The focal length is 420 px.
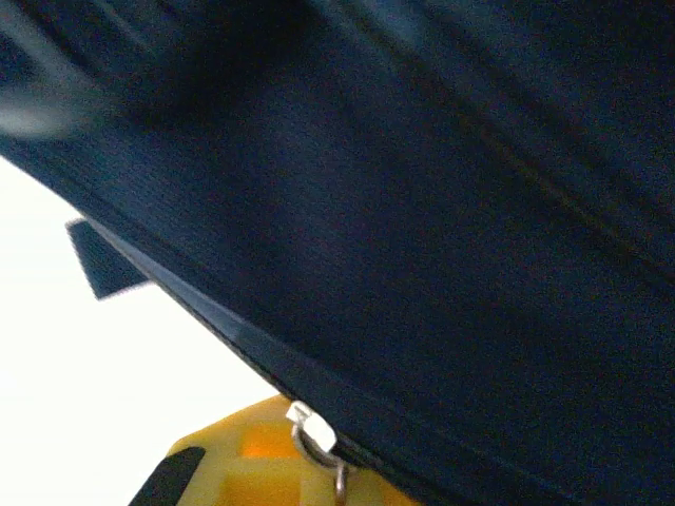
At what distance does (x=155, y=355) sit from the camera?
0.538ft

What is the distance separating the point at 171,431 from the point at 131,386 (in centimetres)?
2.6

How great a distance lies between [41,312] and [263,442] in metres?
0.16

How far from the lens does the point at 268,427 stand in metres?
0.07

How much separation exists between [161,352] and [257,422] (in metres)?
0.11

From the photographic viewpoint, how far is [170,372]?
16.3 cm

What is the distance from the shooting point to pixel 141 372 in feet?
0.56

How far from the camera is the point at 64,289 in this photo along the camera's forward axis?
174 mm

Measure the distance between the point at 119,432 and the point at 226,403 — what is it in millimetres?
69

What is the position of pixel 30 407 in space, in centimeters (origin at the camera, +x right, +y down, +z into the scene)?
(-15.6, 7.9, 20.9)

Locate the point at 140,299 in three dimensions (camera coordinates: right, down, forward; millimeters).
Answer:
(-75, 18, 159)

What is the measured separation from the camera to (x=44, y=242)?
170 millimetres

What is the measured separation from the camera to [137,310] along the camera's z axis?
0.528ft

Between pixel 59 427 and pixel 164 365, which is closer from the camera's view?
pixel 164 365

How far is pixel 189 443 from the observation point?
6.5cm

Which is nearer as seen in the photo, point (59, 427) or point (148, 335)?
point (148, 335)
